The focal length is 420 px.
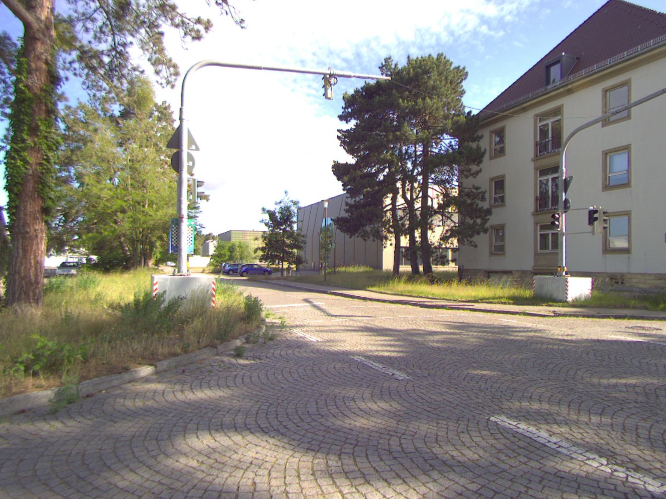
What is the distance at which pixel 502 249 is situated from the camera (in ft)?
102

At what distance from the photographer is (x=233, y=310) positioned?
29.4 feet

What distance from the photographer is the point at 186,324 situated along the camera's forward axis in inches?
305

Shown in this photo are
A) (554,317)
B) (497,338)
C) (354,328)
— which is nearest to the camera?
(497,338)

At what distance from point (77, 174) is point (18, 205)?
35534 millimetres

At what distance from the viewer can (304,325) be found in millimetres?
9570

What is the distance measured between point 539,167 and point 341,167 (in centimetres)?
1384

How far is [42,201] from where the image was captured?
864cm

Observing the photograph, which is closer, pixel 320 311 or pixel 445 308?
pixel 320 311

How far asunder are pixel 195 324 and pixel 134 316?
4.68ft

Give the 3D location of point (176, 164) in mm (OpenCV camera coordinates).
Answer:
(-3904, -2038, 10412)

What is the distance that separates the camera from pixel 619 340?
27.0 ft

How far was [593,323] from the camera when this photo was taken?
1079cm

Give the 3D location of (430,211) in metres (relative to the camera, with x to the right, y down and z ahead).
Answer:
(6.50, -2.47, 28.45)

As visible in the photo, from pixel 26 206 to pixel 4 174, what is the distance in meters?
0.72

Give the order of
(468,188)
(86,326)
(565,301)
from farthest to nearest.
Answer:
(468,188), (565,301), (86,326)

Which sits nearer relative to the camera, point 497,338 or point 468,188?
point 497,338

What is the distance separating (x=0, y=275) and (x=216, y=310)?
5.14 m

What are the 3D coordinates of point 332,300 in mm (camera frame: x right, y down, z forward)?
(-11, 1792, 15362)

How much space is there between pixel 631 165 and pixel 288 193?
26.2 metres

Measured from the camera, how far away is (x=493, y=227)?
32.6 metres

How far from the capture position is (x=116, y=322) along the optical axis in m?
7.34

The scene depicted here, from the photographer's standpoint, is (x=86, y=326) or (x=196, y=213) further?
(x=196, y=213)
